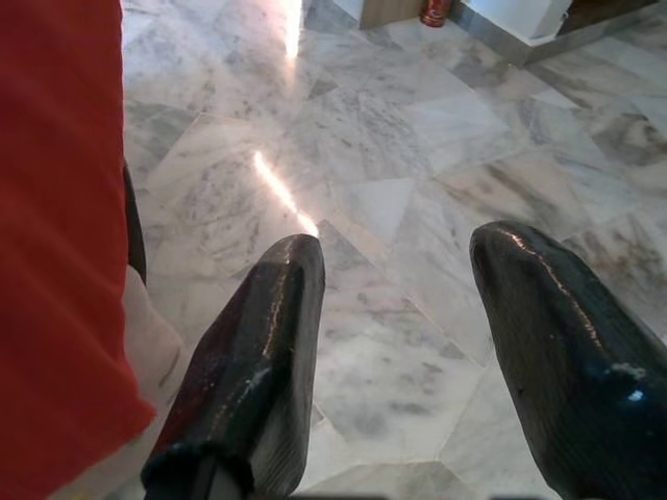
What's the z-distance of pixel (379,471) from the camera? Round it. Close to 75 centimetres.
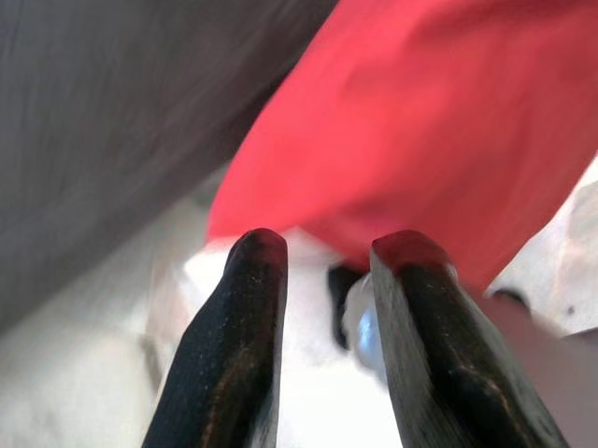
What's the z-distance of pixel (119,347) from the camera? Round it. Close to 66 centimetres.
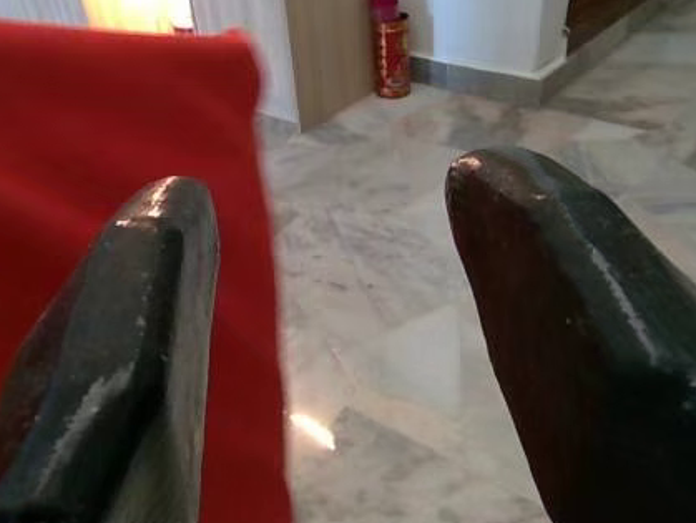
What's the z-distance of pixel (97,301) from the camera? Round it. Close to 6 centimetres.
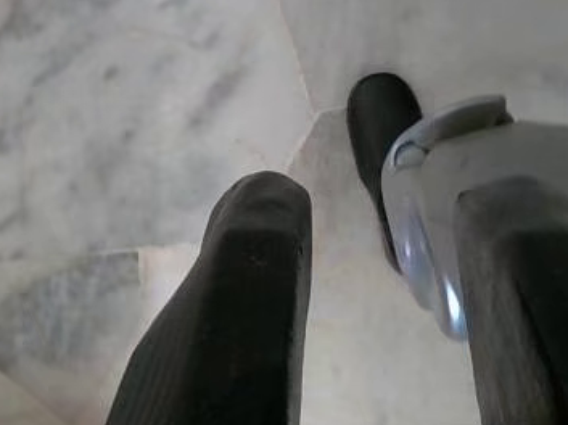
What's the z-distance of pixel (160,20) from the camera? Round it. Close to 62 centimetres.
